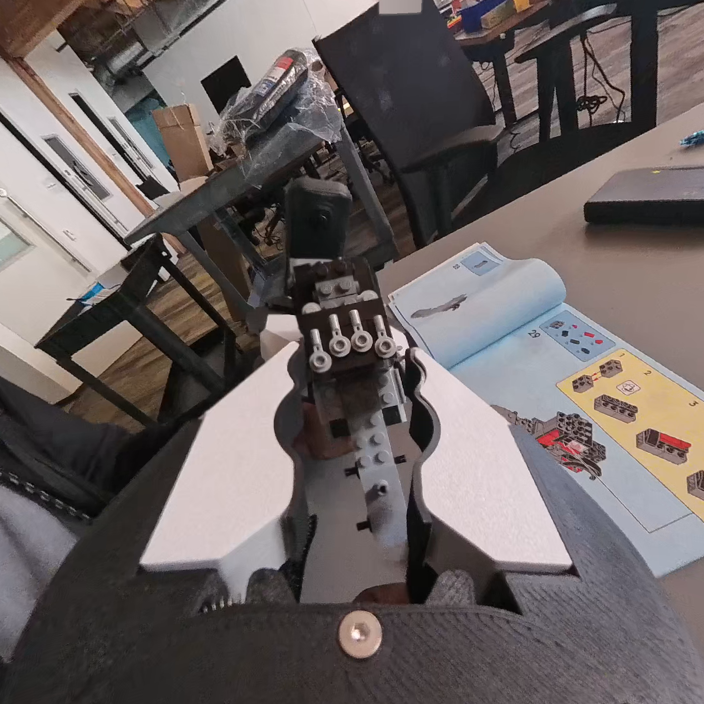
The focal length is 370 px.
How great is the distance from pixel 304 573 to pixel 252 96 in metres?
1.647

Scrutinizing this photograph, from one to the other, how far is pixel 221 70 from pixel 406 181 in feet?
11.218

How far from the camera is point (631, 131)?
99.3 cm

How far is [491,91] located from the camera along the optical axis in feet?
11.648

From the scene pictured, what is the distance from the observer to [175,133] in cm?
224.6

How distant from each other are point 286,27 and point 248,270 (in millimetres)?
4552

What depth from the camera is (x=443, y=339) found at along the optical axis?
0.316m

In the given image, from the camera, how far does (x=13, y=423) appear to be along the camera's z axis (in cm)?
33.4

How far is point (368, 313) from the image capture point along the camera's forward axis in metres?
0.139

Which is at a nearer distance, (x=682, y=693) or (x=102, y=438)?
(x=682, y=693)

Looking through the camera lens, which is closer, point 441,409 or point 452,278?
point 441,409

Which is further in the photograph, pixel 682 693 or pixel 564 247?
pixel 564 247

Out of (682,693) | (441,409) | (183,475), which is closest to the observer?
(682,693)

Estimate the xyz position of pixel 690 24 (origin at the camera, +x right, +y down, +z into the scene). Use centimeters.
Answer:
(235.8, -224.7, 270.5)

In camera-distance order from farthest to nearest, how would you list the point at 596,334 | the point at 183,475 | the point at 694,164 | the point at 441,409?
1. the point at 694,164
2. the point at 596,334
3. the point at 441,409
4. the point at 183,475

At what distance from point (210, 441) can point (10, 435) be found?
0.350 m

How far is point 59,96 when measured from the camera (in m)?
5.114

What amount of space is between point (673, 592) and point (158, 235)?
2.582 metres

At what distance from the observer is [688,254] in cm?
28.9

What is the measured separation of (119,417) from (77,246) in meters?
2.699

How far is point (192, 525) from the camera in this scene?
66 millimetres

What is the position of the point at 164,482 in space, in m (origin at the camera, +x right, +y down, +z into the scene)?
(-0.039, 0.028, 0.076)

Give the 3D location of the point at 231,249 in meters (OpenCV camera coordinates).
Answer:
(-0.817, -0.670, 2.600)
